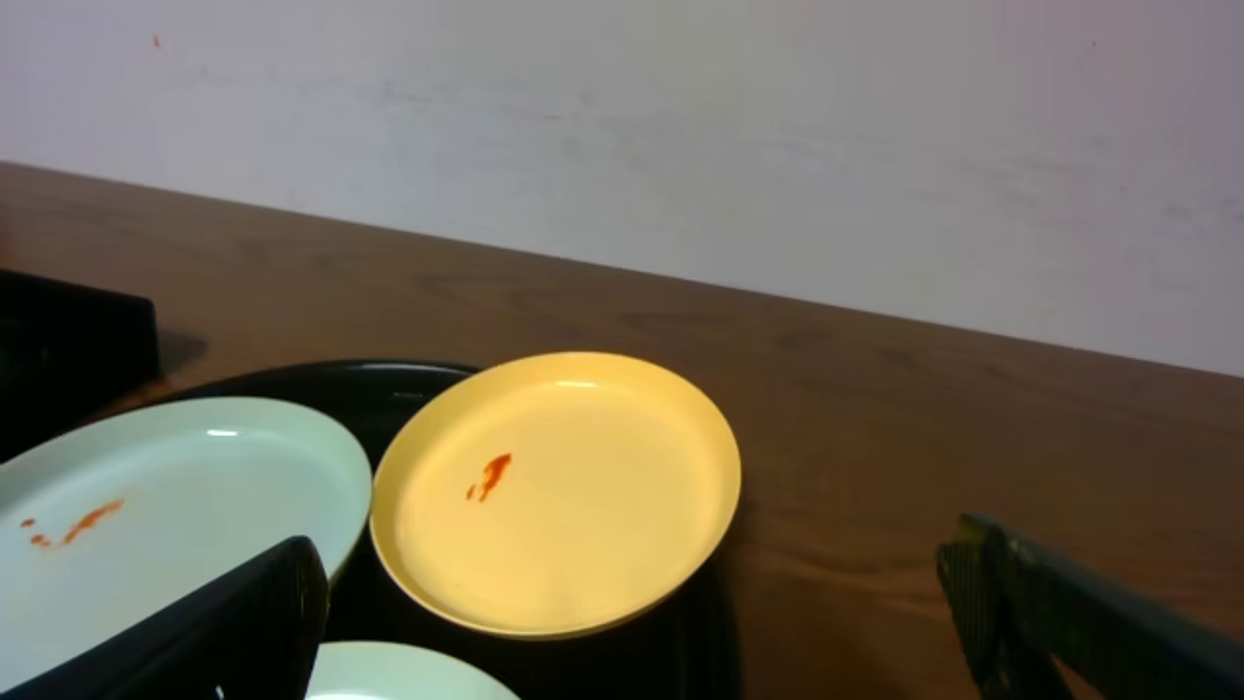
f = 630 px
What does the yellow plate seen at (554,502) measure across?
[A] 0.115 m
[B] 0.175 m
B
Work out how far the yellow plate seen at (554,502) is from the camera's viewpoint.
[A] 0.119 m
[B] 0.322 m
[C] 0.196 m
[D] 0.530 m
B
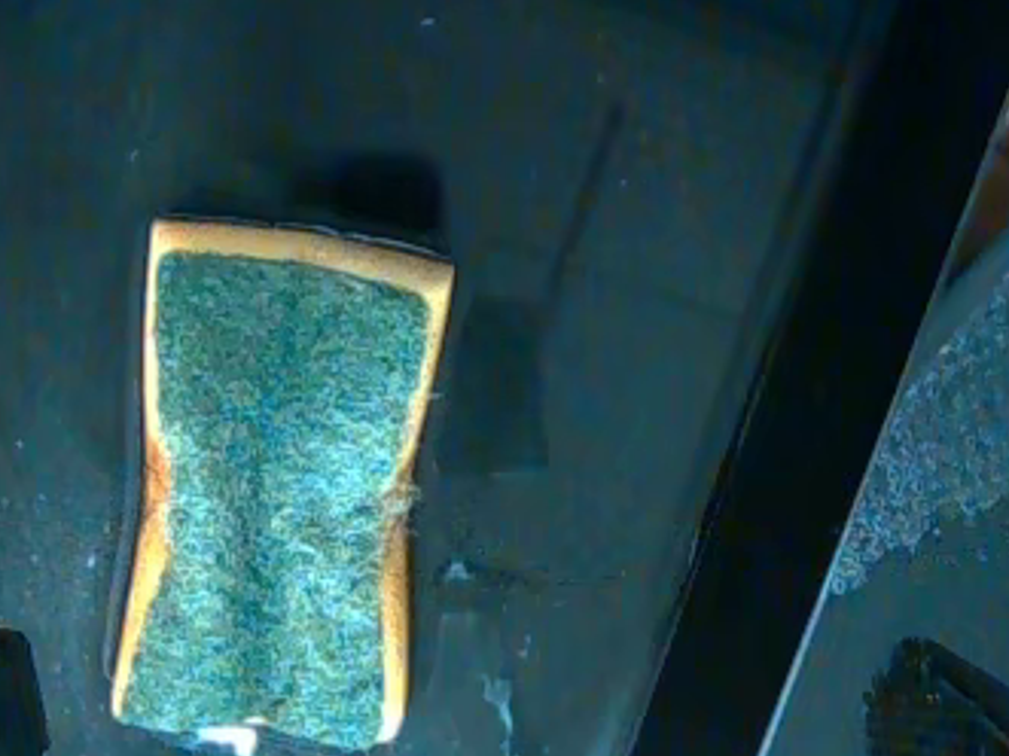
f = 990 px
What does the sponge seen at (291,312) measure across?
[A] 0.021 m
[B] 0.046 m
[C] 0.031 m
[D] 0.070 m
B
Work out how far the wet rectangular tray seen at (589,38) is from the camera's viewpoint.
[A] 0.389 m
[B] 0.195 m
B
